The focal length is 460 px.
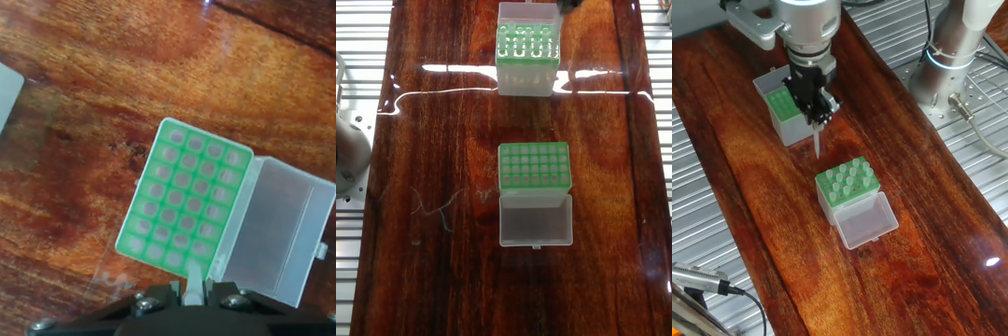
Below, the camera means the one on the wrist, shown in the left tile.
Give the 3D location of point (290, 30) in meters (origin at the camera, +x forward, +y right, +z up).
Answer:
(0.520, 0.142, 0.158)

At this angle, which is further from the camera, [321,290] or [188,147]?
[321,290]

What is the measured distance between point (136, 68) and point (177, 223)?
0.215 meters

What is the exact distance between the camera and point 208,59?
52.5 centimetres

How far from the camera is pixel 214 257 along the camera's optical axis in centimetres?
39.4

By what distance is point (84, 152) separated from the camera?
0.535 meters

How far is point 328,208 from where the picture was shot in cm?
43.4

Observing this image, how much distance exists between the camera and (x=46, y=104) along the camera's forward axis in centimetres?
53.6

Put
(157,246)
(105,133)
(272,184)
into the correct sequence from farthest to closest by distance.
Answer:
(105,133)
(272,184)
(157,246)

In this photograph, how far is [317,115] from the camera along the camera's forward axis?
1.708 ft

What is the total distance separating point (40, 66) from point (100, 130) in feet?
0.328

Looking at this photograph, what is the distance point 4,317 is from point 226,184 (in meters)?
0.319

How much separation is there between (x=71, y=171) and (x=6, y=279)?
144 mm

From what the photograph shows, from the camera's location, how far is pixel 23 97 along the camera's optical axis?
1.763 ft

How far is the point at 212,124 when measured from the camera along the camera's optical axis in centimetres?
52.7

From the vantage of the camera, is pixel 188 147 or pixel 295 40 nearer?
pixel 188 147

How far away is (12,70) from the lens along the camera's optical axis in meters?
0.538

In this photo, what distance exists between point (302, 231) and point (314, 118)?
0.133 meters

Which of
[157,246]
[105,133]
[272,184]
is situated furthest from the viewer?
[105,133]

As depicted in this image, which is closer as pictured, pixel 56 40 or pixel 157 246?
pixel 157 246

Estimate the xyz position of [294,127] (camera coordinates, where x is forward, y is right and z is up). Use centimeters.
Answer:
(52.2, 14.6, 4.7)

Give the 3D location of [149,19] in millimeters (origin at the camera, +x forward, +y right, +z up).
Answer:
(528, -21, 170)

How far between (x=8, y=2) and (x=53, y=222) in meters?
0.256
